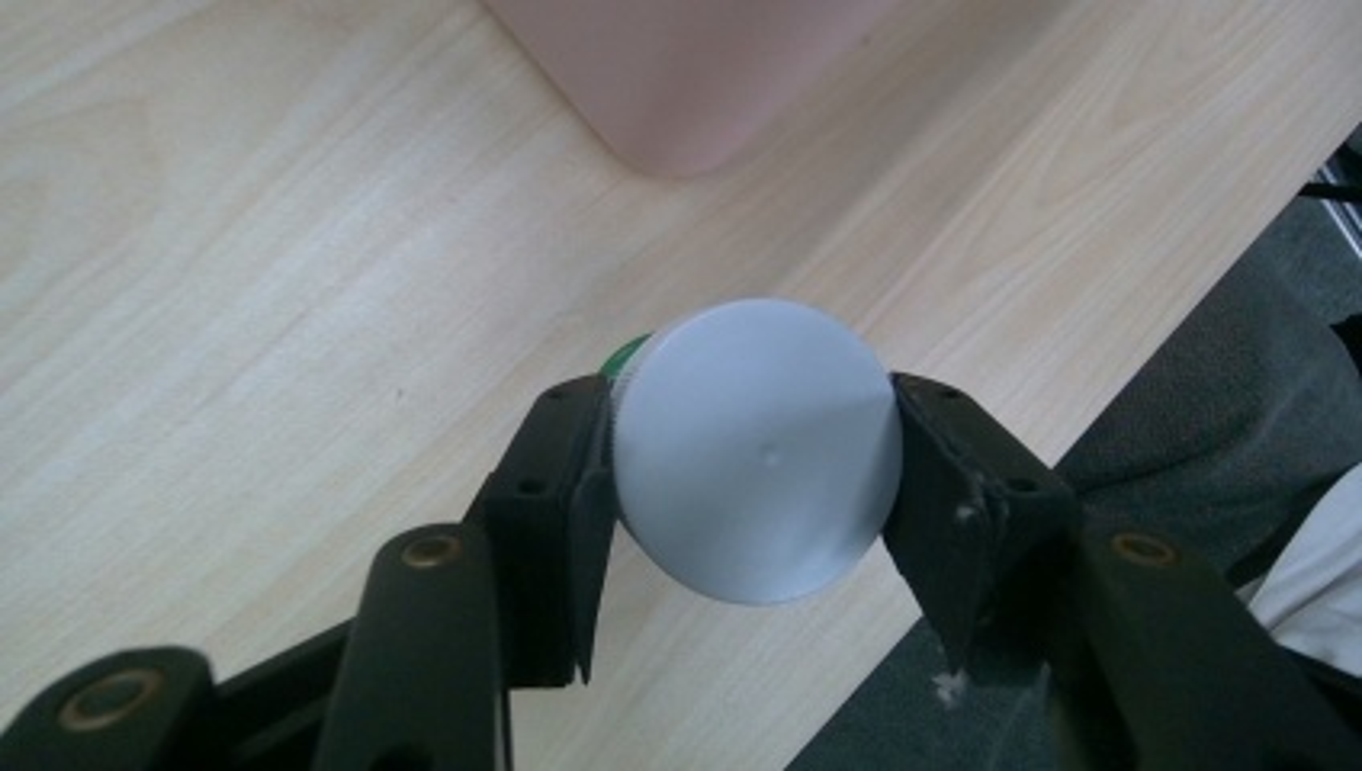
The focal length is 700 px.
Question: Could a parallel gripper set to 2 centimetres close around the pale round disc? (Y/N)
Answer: N.

